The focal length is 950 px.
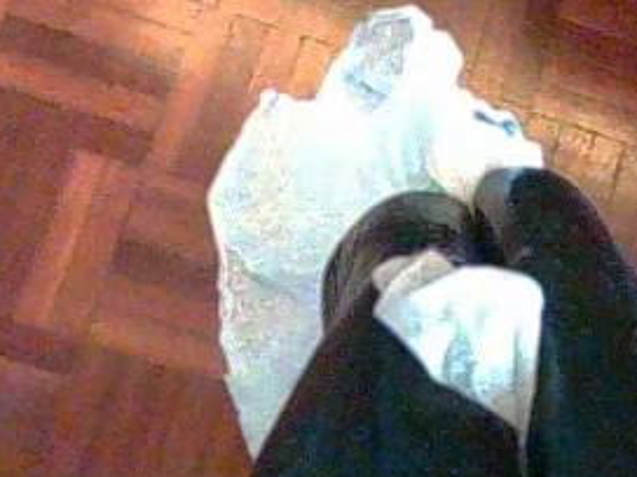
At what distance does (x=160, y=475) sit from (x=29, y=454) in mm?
90

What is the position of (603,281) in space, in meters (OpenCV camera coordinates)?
(0.020, 0.003, 0.067)

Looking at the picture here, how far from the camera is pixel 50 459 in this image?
0.700 meters

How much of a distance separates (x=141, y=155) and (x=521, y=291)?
0.647m

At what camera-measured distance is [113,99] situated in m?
0.694

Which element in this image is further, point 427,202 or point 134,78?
point 134,78

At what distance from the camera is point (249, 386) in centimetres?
13.2

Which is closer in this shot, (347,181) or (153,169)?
(347,181)

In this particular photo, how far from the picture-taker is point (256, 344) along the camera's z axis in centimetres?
12.9

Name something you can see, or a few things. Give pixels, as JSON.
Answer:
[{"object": "crumpled white wrapper", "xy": [340, 206]}]

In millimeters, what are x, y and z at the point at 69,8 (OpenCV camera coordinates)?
(-177, -166, 696)

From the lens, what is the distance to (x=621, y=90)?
68.2cm

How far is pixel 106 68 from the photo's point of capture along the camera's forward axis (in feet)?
2.279

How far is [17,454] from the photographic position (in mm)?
701

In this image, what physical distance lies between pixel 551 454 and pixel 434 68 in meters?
0.072

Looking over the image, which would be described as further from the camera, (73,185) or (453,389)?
(73,185)

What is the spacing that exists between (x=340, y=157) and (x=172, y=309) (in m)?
0.589

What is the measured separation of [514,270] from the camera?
0.071m
